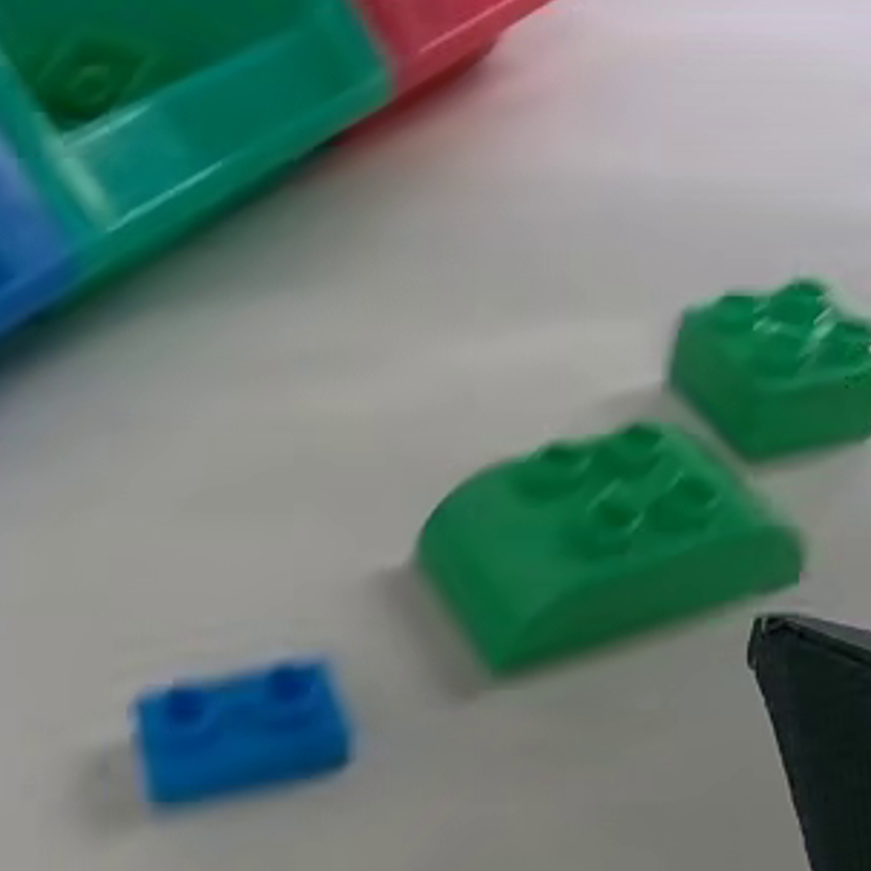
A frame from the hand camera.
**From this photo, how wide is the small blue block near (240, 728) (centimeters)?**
1.8 cm.

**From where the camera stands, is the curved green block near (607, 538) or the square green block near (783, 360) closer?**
The curved green block.

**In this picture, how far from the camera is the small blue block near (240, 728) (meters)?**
0.171 m.

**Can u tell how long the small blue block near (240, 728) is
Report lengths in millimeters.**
32 mm.

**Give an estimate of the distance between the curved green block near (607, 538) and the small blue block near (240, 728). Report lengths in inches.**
2.6 in.

